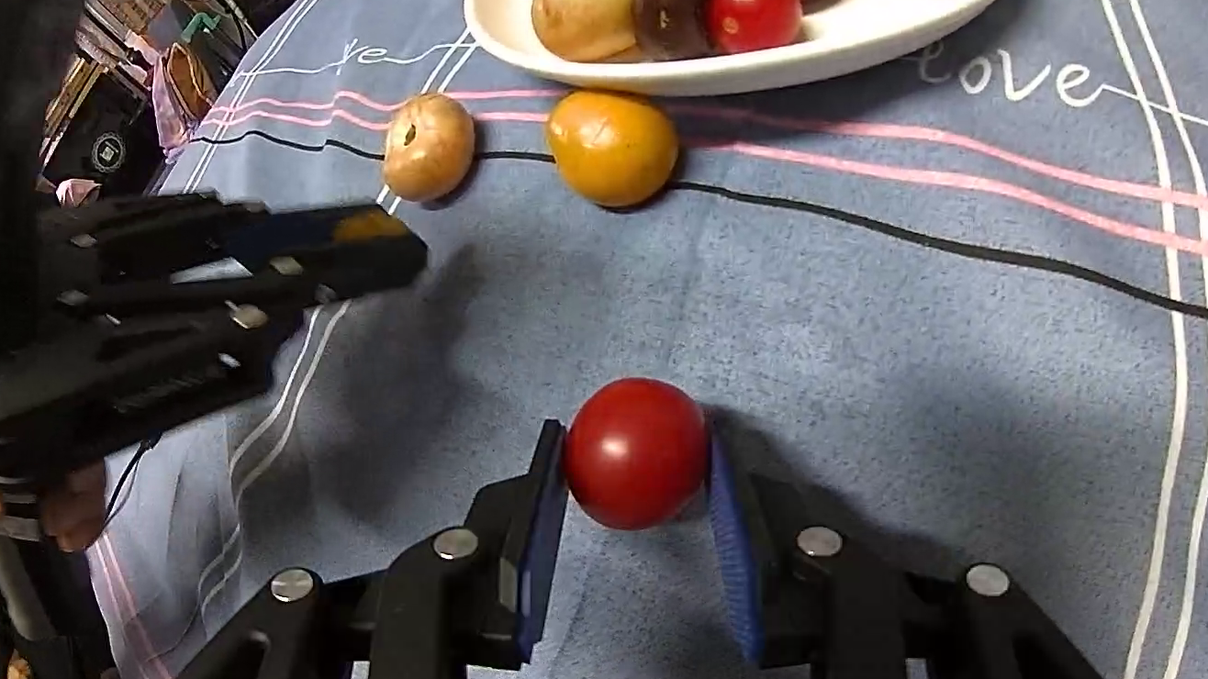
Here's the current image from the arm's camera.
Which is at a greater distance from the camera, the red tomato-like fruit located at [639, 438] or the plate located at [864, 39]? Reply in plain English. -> Of the red tomato-like fruit located at [639, 438] and the plate located at [864, 39], the camera is farther from the plate.
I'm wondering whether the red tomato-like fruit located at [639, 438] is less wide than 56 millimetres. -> Yes
